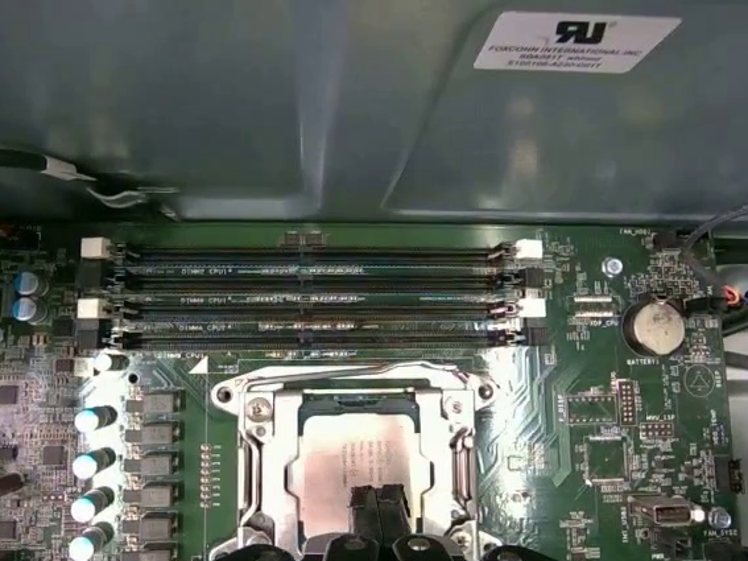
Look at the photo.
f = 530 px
- Where along the depth axis is the coin cell battery, counting from the camera? [inches] Answer in a sentence.
- The photo places the coin cell battery at a depth of 7.7 inches.
- Quick one: depth of the motherboard? [inches] Answer in a sentence.
- Measured from the camera, the motherboard is 7.7 inches away.
- the coin cell battery how wide
[inches] Answer in a sentence.
- The width across the coin cell battery works out to 0.9 inches.
